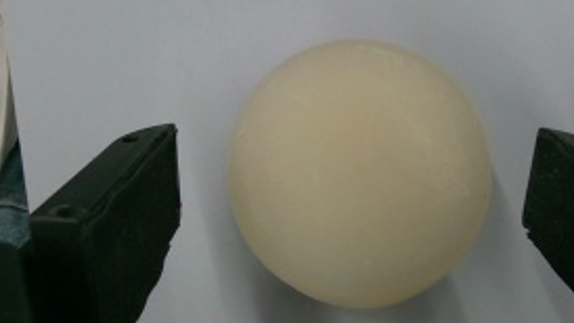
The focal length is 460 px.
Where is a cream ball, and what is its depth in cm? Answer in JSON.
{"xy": [361, 168], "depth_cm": 10.8}
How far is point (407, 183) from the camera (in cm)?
10.6
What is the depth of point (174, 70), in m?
0.153
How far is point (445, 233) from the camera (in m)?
0.103
